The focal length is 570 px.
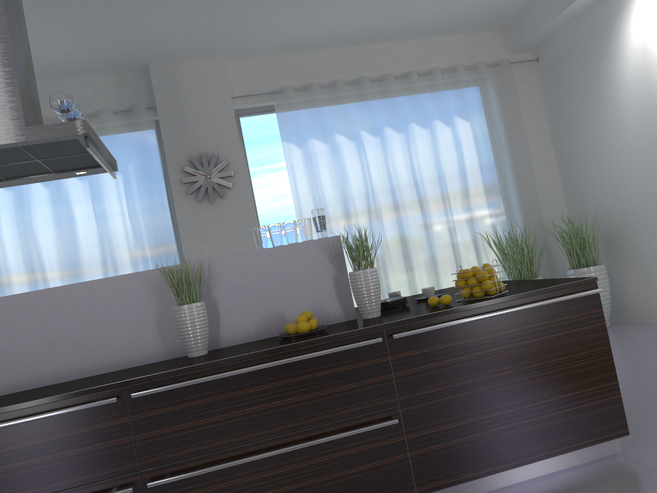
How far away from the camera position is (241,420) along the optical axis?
2.35 meters

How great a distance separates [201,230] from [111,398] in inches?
140

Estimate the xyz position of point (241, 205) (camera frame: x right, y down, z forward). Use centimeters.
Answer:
(-88, -41, 576)

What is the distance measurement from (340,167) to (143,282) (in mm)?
3619

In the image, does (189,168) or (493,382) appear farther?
(189,168)

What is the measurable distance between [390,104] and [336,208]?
1.31m

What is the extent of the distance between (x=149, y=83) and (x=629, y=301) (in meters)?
5.43

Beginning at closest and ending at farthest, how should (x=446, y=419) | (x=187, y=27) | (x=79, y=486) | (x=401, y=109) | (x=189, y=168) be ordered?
(x=79, y=486) → (x=446, y=419) → (x=187, y=27) → (x=189, y=168) → (x=401, y=109)

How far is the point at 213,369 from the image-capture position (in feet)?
7.70

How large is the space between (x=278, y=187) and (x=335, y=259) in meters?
3.29

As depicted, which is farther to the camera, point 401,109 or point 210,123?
point 401,109

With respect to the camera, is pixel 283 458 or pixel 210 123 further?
pixel 210 123

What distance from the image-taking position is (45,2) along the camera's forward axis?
4254 mm

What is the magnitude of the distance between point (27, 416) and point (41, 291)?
681mm

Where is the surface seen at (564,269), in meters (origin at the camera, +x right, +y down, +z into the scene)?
(2.73, 0.27, 6.58)

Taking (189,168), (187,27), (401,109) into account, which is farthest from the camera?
(401,109)

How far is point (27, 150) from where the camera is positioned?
2959 mm

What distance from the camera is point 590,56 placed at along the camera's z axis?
229 inches

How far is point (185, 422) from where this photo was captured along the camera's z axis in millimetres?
2307

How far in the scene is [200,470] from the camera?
7.42 feet

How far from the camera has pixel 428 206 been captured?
627 cm

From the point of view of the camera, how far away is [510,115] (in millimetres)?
6510

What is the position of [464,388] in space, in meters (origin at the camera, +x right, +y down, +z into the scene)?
(0.61, 0.64, 2.55)
